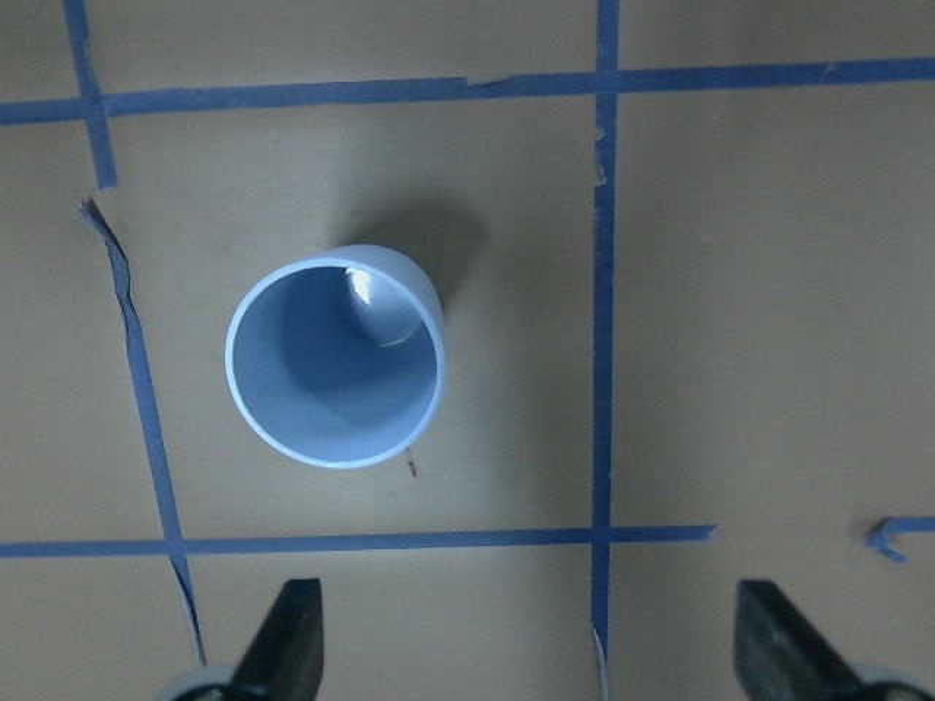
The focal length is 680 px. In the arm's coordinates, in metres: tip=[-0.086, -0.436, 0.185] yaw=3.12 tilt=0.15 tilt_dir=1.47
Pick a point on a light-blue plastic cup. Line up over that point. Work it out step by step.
Light-blue plastic cup: at (336, 339)
Going straight down, the gripper lands at: (501, 363)
Offset right in the image ≈ -0.082 m
Offset up in the image ≈ 0.018 m
Image right, in the arm's axes = (cos(yaw), sin(yaw)) = (cos(3.12), sin(3.12)) = (-1.000, 0.022)
Image up, in the arm's axes = (-sin(yaw), cos(yaw)) = (-0.022, -1.000)
Move = offset right * image right + offset up * image up = -0.082 * (-1.000, 0.022) + 0.018 * (-0.022, -1.000) = (0.082, -0.020) m
Goal = tip + move = (-0.086, -0.436) + (0.082, -0.020) = (-0.004, -0.456) m
Length of the move = sqrt(0.082^2 + (-0.020)^2) = 0.084 m
Lined up before moving (within 0.02 m)? 0.084 >= 0.02, so no
